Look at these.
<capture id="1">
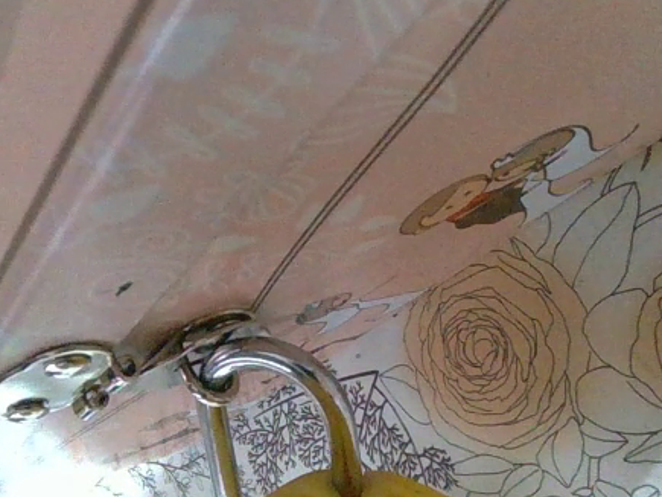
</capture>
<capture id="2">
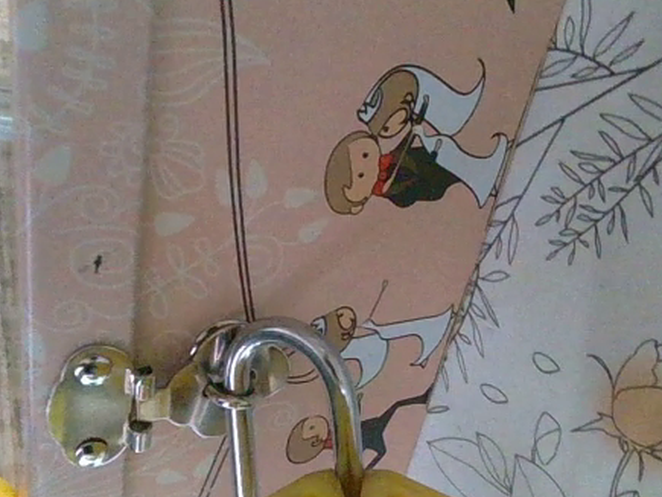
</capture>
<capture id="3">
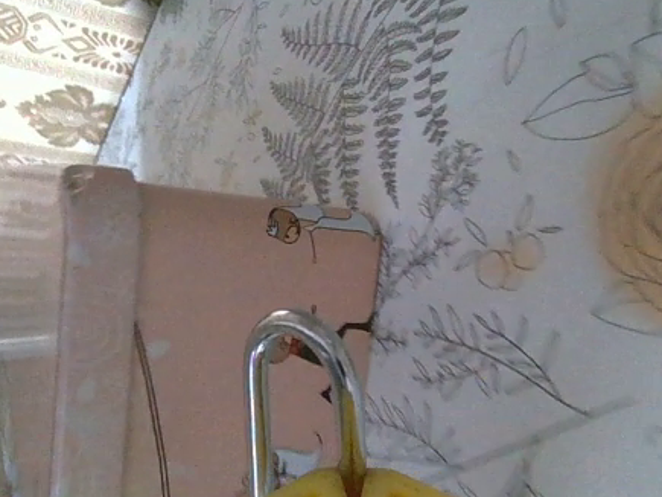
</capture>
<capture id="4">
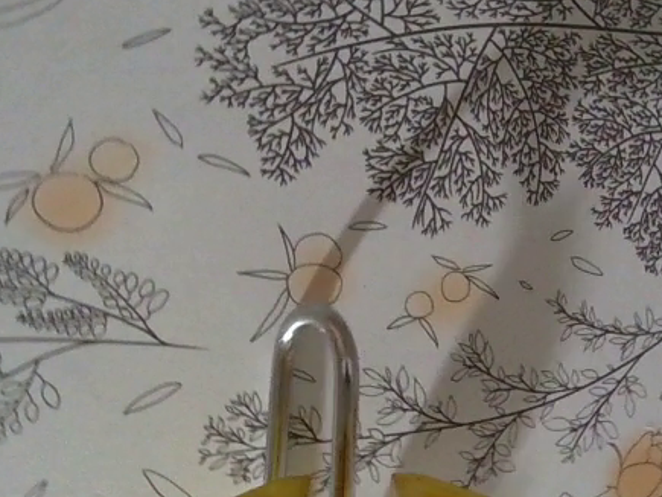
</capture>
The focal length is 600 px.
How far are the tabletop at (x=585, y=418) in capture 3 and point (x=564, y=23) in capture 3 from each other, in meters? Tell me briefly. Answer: Just about 0.084 m.
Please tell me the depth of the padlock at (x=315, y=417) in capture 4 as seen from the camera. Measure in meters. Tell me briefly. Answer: Estimated at 0.117 m.
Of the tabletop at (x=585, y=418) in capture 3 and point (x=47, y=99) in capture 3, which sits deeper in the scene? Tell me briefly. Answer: Farther: point (x=47, y=99) in capture 3
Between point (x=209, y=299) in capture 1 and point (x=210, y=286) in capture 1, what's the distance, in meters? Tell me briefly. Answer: 0.004 m
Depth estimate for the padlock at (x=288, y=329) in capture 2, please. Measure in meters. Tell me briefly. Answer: Somewhere near 0.091 m.
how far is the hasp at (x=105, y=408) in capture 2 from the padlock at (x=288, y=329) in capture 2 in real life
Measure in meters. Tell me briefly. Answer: Just about 0.031 m.
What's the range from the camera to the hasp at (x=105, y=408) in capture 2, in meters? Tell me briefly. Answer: Looks like 0.091 m.
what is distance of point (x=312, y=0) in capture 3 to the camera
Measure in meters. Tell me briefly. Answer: About 0.218 m.
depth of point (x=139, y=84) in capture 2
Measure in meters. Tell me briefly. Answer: Point (x=139, y=84) in capture 2 sits about 0.076 m away.
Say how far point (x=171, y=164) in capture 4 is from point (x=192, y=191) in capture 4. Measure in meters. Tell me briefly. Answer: I'd say 0.006 m.
